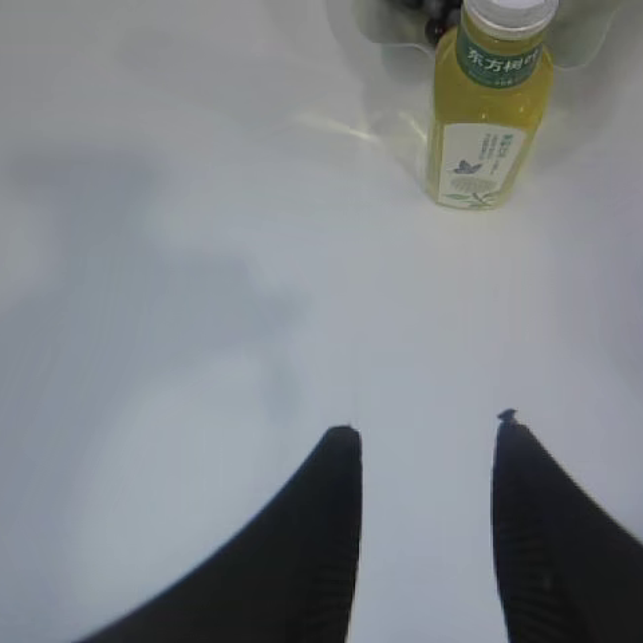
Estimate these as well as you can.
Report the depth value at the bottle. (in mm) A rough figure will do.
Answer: 303
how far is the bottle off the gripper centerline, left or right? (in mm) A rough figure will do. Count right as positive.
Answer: 32
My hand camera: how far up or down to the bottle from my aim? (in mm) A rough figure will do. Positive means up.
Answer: 66
